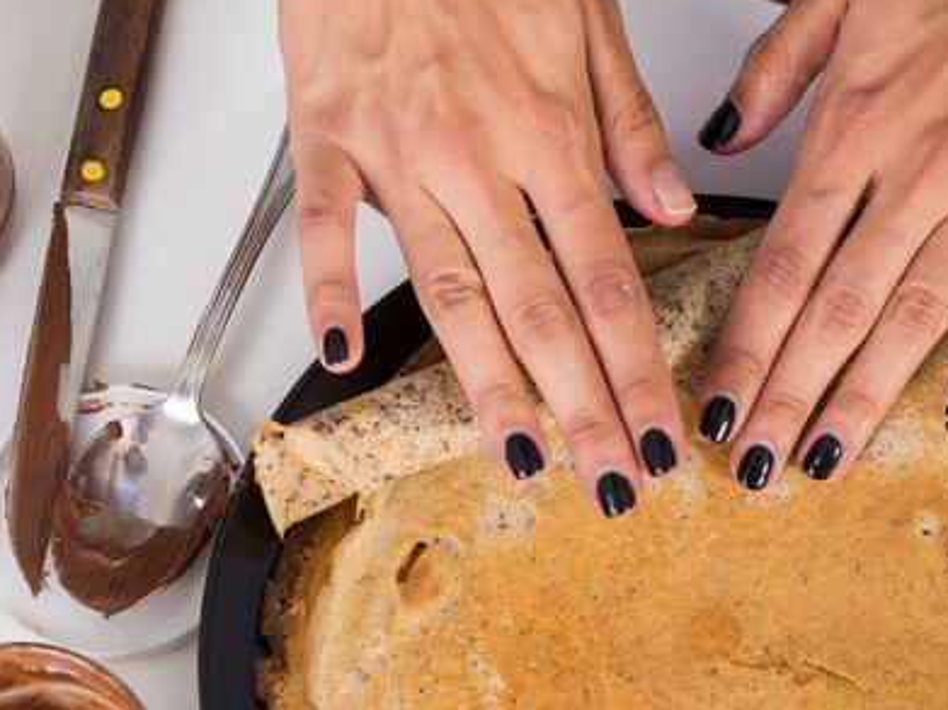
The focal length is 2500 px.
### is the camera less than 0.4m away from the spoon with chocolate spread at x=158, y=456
No.

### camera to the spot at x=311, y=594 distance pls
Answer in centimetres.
70.8cm.

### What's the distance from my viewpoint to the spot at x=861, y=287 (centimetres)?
70.1cm.

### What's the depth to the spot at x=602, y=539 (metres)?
0.710m.

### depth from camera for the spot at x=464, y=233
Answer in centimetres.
69.7cm.

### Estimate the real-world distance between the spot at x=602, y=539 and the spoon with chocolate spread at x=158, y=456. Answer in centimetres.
13.5cm.

